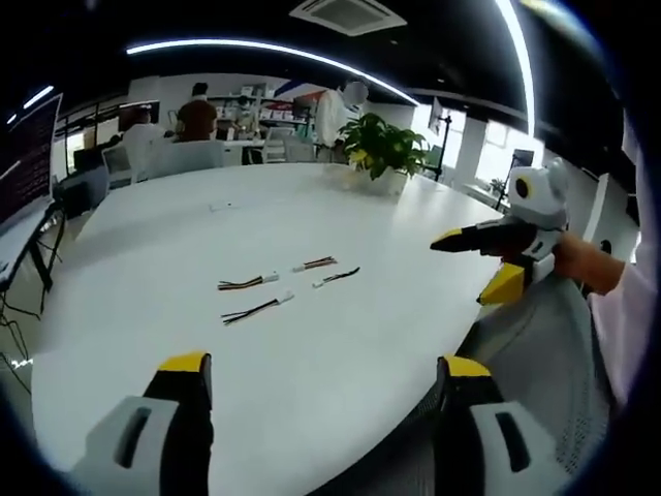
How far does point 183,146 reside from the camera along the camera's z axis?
0.861 meters

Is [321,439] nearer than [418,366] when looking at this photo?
Yes

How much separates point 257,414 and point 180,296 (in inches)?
7.73

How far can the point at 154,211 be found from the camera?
1.530ft

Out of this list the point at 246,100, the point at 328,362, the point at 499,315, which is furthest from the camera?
the point at 246,100

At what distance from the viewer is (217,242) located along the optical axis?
37.9 centimetres

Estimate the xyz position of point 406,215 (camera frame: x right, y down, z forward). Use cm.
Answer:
(25.0, -13.4, 67.3)

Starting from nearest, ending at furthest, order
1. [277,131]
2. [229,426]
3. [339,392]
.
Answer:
[229,426], [339,392], [277,131]

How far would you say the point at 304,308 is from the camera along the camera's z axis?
27.8 cm

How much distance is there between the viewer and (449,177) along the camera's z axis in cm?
423.1

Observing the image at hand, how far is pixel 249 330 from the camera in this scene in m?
0.233

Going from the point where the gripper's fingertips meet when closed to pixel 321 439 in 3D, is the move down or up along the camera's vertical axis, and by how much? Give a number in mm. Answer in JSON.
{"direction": "down", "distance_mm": 109}

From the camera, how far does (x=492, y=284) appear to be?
5.92 inches

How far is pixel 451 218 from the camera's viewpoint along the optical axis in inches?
30.11

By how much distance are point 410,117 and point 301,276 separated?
244.01 inches

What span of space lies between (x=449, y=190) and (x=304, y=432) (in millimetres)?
1740

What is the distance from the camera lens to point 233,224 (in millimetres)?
448

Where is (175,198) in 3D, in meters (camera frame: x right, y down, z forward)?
(-0.498, -0.185, 0.557)

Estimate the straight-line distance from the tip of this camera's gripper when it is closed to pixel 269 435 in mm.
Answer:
116

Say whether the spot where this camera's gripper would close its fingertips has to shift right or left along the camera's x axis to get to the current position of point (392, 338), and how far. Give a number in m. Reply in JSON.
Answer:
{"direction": "right", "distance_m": 0.082}

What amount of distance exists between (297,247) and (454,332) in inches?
12.06

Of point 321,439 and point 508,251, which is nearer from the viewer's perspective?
point 321,439

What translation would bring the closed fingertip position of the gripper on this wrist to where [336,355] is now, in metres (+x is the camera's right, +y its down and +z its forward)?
(0.010, 0.059, 0.098)

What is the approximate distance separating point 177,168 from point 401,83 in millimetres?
5441

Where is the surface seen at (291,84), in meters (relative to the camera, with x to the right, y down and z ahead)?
(-0.922, -4.183, 4.028)

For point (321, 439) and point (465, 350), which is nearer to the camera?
point (321, 439)

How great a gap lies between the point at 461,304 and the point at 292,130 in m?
2.952
